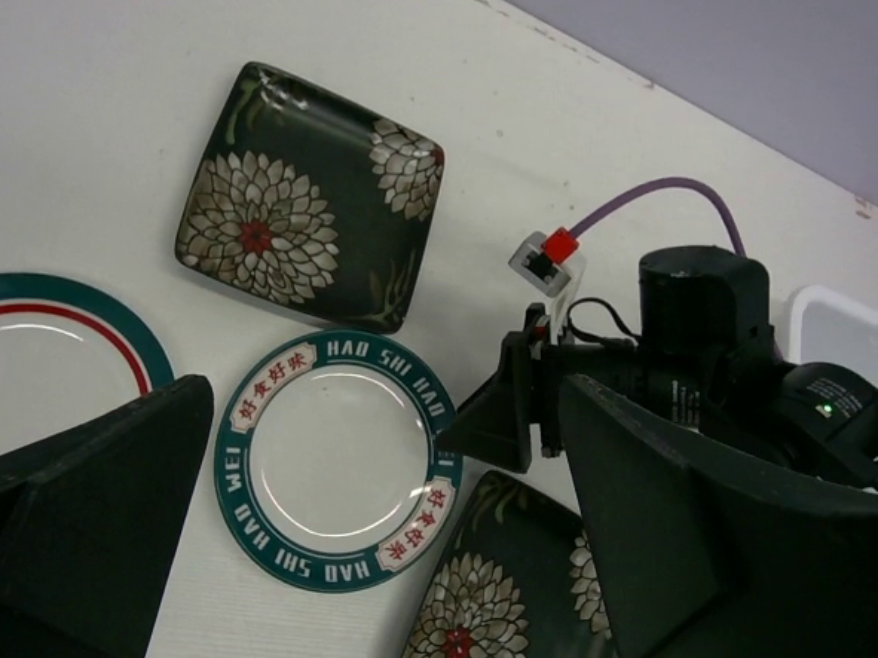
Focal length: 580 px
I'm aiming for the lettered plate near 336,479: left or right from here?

left

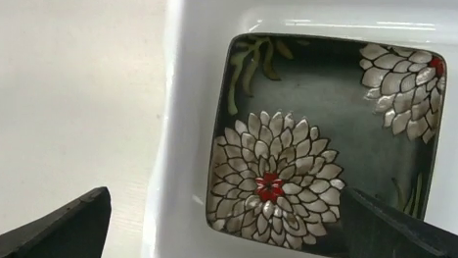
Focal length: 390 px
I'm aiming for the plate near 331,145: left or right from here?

right

